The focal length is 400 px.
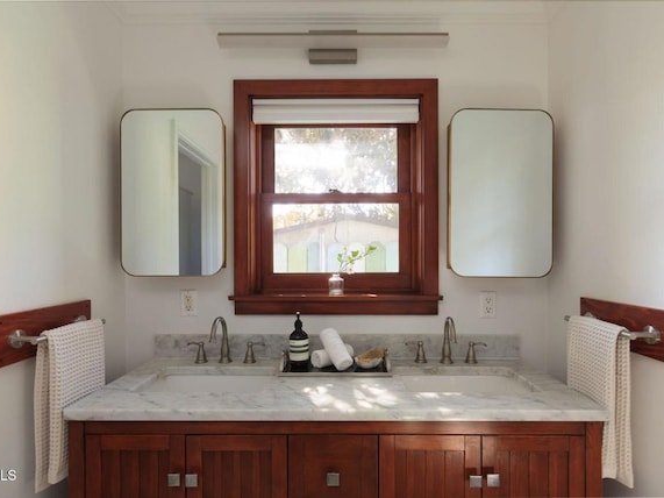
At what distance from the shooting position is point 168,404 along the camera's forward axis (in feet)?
4.35

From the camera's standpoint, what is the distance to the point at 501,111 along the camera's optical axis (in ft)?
5.70

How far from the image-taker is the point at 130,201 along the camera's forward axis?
1.76m

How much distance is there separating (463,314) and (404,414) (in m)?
0.75

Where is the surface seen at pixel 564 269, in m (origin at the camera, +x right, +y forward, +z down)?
(1.01, 1.72, 0.09)

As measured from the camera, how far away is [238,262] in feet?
6.13

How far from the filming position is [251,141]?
1.89 meters

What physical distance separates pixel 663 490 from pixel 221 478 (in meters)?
1.38

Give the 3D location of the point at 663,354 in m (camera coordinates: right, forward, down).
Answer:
(1.00, 1.18, 0.32)

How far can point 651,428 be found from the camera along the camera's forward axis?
1.26 meters

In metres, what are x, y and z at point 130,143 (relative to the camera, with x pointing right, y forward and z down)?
(-0.88, 1.77, -0.46)

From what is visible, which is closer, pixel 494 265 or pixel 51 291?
pixel 51 291

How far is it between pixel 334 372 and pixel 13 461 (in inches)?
42.7

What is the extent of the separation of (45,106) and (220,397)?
3.88ft

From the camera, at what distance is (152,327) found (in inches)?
75.2

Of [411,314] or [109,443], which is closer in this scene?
[109,443]

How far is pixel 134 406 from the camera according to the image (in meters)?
1.32

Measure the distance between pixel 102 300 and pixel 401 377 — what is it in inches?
51.9

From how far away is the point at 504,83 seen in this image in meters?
1.85

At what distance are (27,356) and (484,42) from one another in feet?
7.27

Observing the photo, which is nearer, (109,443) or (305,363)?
(109,443)
